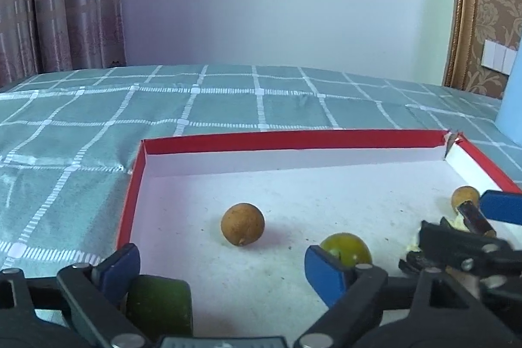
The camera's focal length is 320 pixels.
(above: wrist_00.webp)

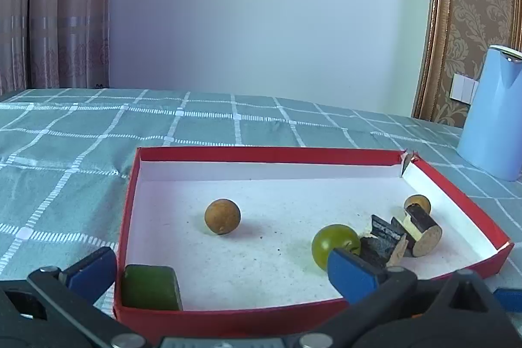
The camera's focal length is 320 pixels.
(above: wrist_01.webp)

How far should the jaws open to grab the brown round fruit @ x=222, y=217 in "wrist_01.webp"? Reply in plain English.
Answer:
27 mm wide.
